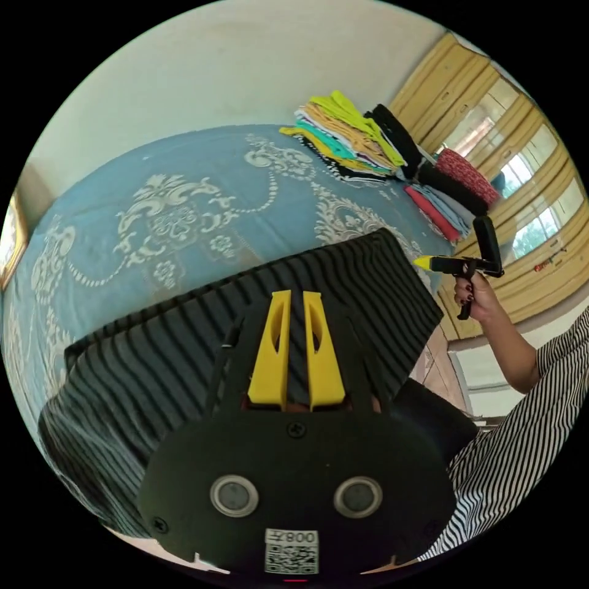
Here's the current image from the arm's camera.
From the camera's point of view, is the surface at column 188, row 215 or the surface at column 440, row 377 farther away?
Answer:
surface at column 440, row 377
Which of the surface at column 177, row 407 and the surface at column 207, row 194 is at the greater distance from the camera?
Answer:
surface at column 207, row 194
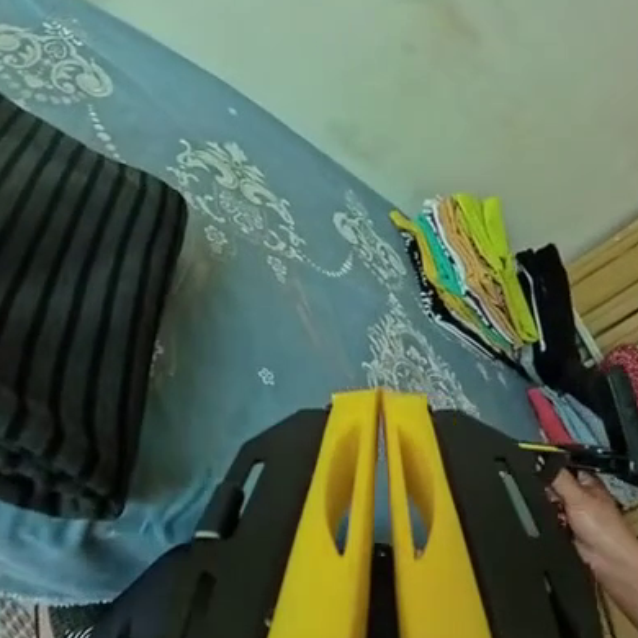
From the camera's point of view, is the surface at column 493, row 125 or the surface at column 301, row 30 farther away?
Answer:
surface at column 493, row 125
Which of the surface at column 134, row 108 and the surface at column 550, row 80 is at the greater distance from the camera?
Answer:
surface at column 550, row 80
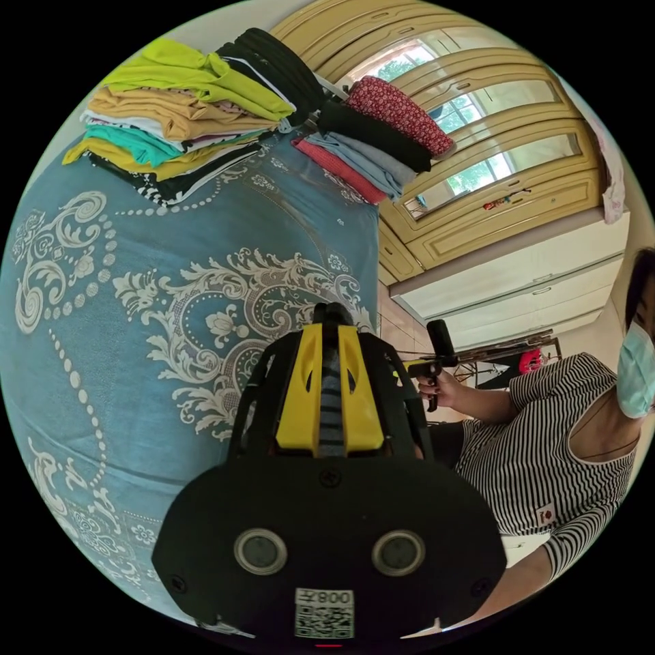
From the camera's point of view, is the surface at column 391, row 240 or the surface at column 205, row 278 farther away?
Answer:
surface at column 391, row 240
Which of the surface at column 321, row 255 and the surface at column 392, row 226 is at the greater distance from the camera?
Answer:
surface at column 392, row 226
